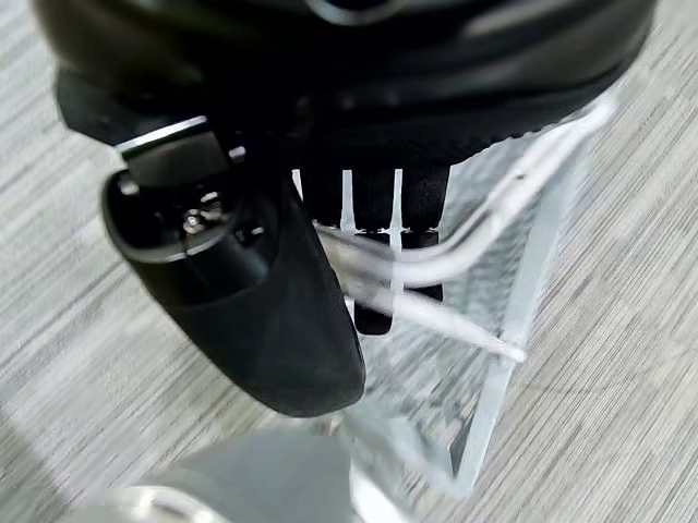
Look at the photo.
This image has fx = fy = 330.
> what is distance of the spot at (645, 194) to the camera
659 millimetres
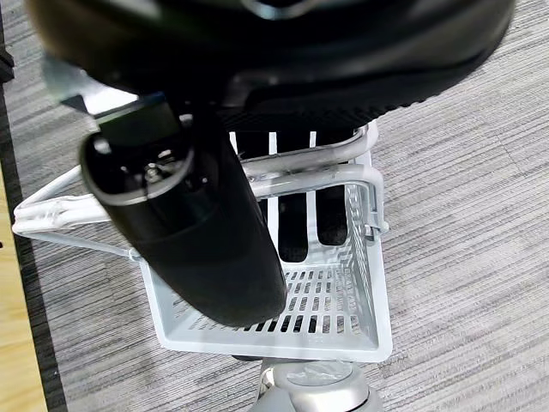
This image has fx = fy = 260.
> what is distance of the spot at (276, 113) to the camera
66 millimetres
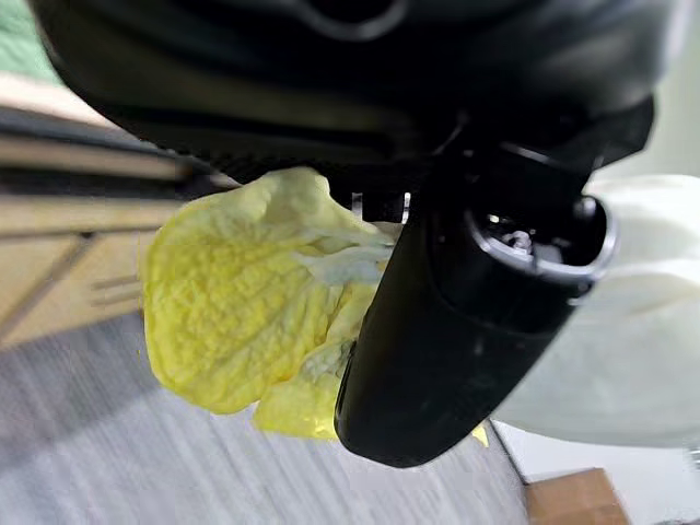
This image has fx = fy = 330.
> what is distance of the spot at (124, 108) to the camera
52 millimetres
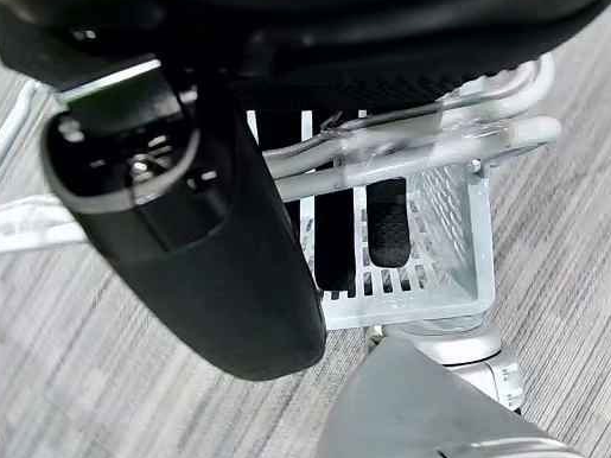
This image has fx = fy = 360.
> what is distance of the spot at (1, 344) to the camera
742 millimetres
